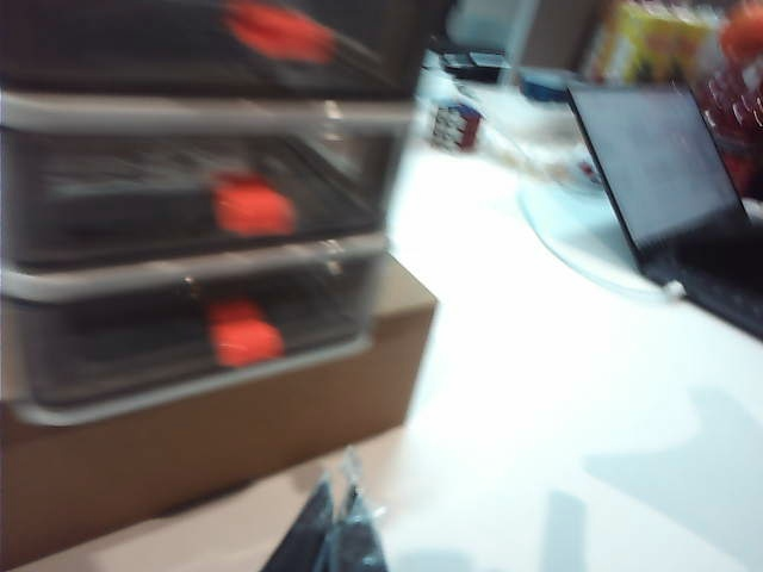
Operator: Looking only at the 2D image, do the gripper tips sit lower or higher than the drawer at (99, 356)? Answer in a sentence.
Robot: The gripper tips are lower in the 2D image.
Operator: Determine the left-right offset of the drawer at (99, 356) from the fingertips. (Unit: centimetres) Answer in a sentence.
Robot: The left/right gap between the gripper fingers and the drawer at (99, 356) measures 9.3 centimetres to the left.
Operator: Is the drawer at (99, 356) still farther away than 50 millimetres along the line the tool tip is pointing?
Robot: yes
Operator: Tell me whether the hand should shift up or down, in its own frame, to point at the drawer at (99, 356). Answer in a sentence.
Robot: In the end effector's frame, the vertical direction toward the drawer at (99, 356) is down.
